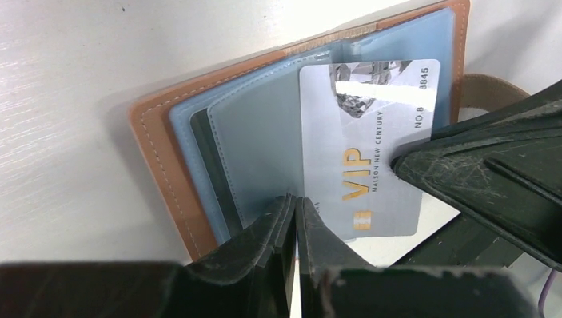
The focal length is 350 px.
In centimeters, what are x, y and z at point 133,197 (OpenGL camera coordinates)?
(-5.1, -1.4, -12.4)

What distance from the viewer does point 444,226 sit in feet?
0.825

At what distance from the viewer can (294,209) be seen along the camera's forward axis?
0.437 ft

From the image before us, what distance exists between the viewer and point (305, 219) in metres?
0.110

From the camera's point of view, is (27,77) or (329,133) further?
(329,133)

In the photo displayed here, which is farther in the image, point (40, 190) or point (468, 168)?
point (468, 168)

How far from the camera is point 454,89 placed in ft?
0.577

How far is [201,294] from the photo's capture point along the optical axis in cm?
4.2

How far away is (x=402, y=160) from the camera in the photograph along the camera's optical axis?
0.456ft

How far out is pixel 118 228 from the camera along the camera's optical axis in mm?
126

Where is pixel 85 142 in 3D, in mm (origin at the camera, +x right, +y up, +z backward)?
(-59, 5, -110)

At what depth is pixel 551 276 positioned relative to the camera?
0.408 metres

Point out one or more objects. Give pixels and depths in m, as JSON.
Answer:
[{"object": "silver-grey VIP card", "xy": [361, 144], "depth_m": 0.144}]

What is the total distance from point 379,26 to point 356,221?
8.8 cm

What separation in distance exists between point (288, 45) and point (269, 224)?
0.220 ft

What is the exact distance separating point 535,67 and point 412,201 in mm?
154

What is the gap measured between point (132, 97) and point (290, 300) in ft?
0.302

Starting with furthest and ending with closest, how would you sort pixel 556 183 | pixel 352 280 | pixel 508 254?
pixel 508 254, pixel 556 183, pixel 352 280
